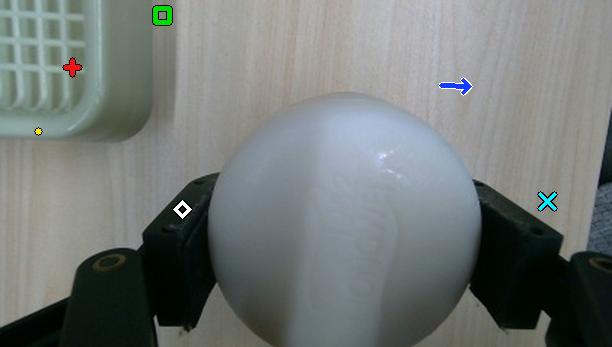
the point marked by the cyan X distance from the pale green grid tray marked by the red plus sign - 21.4 cm
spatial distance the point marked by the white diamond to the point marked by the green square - 10.2 cm
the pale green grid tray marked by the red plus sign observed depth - 12.2 cm
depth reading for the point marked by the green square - 13.5 cm
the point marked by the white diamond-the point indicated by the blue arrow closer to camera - The point marked by the white diamond
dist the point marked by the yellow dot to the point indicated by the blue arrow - 17.2 cm
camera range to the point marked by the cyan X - 14.8 cm
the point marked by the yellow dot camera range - 11.0 cm
